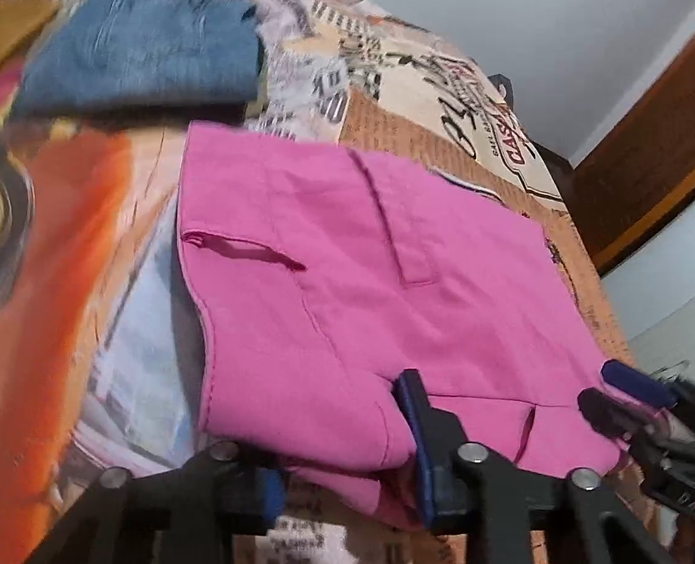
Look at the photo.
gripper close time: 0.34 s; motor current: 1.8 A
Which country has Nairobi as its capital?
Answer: Kenya
Okay, the pink pants near x=349, y=309 versus the point at x=534, y=140: which one's closer to the camera?
Answer: pink pants near x=349, y=309
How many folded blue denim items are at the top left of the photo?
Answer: There is one folded blue denim item.
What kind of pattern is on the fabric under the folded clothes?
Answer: Printed lettering and colourful pictures
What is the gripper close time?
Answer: 0.34 s
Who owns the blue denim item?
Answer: Can't tell from the photo
